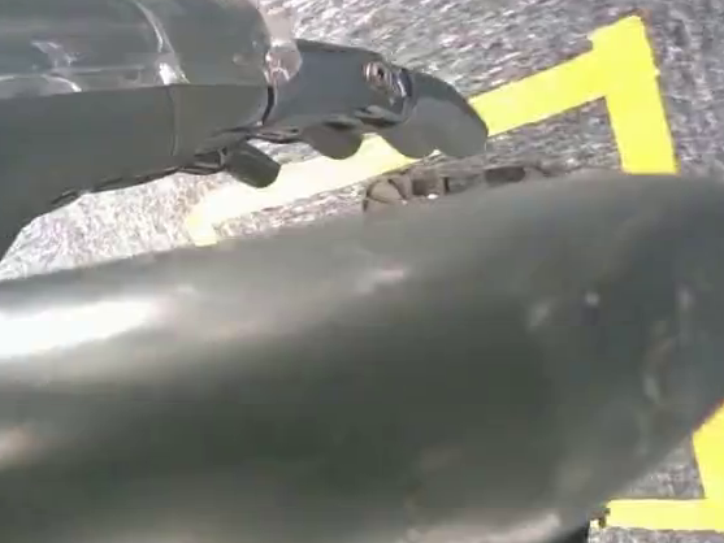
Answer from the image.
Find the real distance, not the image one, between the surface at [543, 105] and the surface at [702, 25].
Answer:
0.142 m.
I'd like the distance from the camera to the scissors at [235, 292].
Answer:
This photo doesn't show any scissors.
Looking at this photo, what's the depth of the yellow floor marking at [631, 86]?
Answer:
0.509 m.
